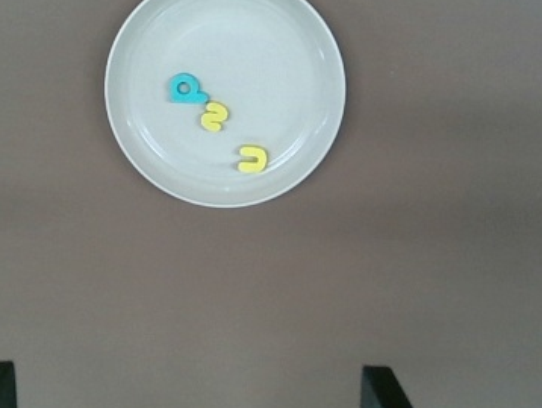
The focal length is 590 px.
distance between point (x=388, y=170) and the beige plate at (x=289, y=49) - 5.6 inches
depth at the beige plate at (x=289, y=49) - 19.0 inches
depth reading for point (x=415, y=301) - 22.9 inches
depth of point (x=368, y=204) - 21.4 inches
true distance point (x=305, y=23) to point (x=368, y=204) - 6.9 inches
